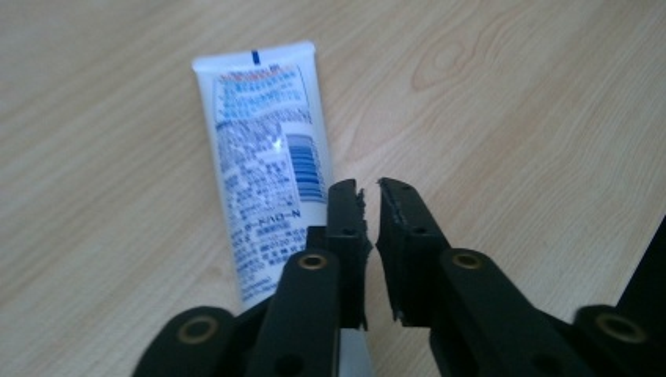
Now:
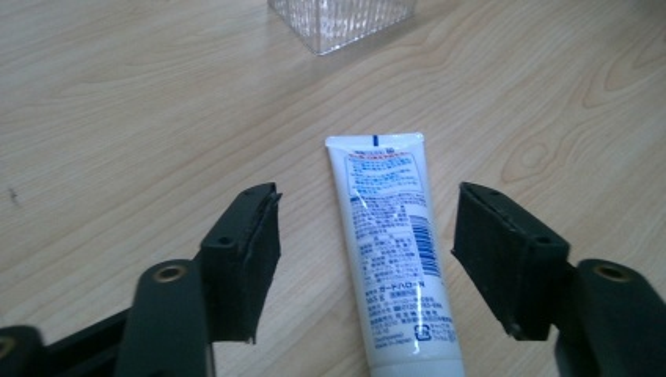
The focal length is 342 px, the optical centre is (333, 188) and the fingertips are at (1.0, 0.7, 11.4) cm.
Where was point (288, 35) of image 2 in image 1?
out of view
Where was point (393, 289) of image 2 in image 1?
[261, 226]
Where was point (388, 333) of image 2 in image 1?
[254, 281]
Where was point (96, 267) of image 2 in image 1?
out of view
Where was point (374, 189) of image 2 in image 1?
[248, 111]
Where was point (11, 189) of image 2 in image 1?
out of view
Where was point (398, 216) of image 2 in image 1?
[273, 137]
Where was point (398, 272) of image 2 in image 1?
[267, 204]
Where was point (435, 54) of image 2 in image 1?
out of view
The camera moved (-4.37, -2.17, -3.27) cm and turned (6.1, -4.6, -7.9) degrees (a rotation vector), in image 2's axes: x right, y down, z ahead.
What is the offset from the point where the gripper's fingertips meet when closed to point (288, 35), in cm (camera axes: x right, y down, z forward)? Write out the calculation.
Match in image 1: out of view, so can't triangulate
Estimated depth ~ 26.6 cm
Right of the camera = (x - centre x) * depth / focal length = (288 - 333) * 26.6 / 342 = -3.5 cm
Down from the camera = (y - centre y) * depth / focal length = (35 - 188) * 26.6 / 342 = -11.9 cm
From the fingertips = (right, down, depth) - fingertips = (-3.5, -11.9, 26.6) - (1.0, 0.7, 11.4) = (-4.5, -12.6, 15.2) cm
Between the fingers? no
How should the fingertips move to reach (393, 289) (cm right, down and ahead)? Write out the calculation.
Match in image 1: (261, 226)
Lens distortion: small
With the camera's turn undone = (261, 226) rotated by (-6.1, 4.6, 7.9) degrees = (281, 254)
Parallax in x = 281 - 393 = -112 px
Pixels from centre = 281 - 333 = -52 px
Depth = (focal length * move right - pixels from centre * move ahead) / parallax = (342 * (-4.37) - (-52) * (-3.27)) / (-112) = (-1494.54 - 170.04) / (-112) = -1664.58 / (-112) = 14.9 cm
Right of the camera = (x - centre x) * depth / focal length = (393 - 333) * 14.9 / 342 = 2.6 cm
Down from the camera = (y - centre y) * depth / focal length = (289 - 188) * 14.9 / 342 = 4.4 cm
From the fingertips = (right, down, depth) - fingertips = (2.6, 4.4, 14.9) - (1.0, 0.7, 11.4) = (1.6, 3.7, 3.5) cm
Between the fingers? no
